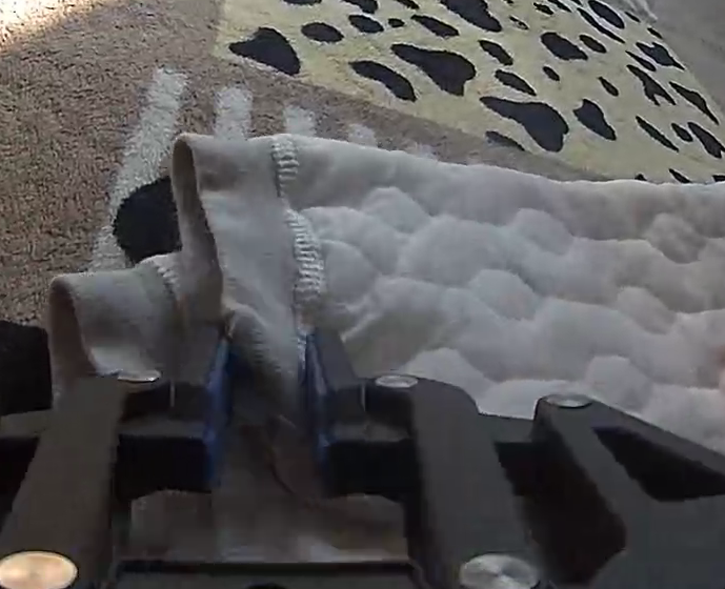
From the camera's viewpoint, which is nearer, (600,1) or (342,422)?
(342,422)

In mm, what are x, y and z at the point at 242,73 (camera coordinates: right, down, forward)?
(-43, -80, 273)

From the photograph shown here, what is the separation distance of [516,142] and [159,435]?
0.803ft

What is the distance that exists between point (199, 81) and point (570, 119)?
17.4 centimetres

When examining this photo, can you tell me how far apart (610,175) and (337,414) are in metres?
0.25

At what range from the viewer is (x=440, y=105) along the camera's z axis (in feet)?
1.02

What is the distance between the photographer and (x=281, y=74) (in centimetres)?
28.3

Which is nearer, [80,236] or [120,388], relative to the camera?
[120,388]

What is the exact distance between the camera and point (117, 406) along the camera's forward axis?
0.09m

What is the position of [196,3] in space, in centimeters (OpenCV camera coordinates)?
(-6.7, -11.9, 30.1)

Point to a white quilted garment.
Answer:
[581,287]

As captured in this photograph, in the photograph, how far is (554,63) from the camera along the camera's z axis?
38.2 cm

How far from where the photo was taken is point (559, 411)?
0.319ft

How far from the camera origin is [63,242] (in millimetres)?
188

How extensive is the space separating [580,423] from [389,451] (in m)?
0.03

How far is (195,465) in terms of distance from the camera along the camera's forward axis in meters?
0.10

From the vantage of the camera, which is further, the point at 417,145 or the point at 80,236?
the point at 417,145

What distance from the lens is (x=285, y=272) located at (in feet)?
0.50
